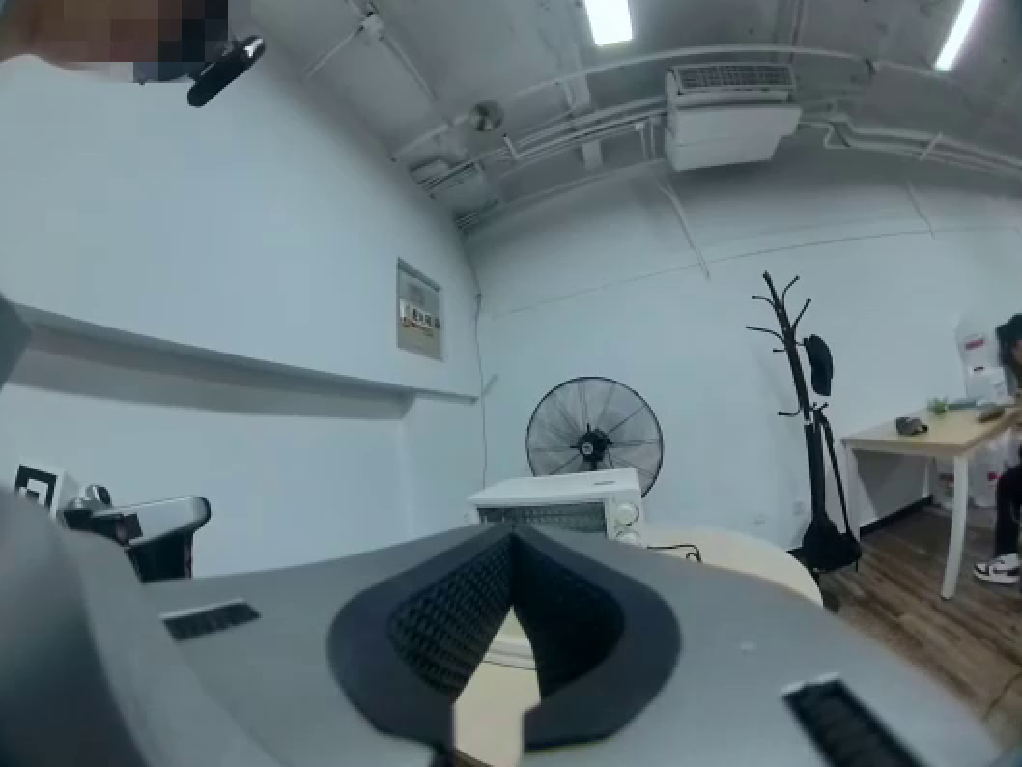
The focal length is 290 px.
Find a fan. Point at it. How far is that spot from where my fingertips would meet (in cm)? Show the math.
Where the fingertips would meet: pixel (492, 514), depth: about 10.7 cm
Fan: pixel (590, 422), depth: about 160.5 cm
Forward = object depth - fingertip depth = 160.5 - 10.7 = 149.8 cm
Right of the fingertips: about 45.6 cm
Down from the fingertips: about 20.2 cm
Distance = sqrt(forward^2 + right^2 + down^2) = sqrt(149.8^2 + 45.6^2 + 20.2^2) = 157.9 cm
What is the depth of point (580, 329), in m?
2.083
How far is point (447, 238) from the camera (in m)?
2.219
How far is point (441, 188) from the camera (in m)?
2.039
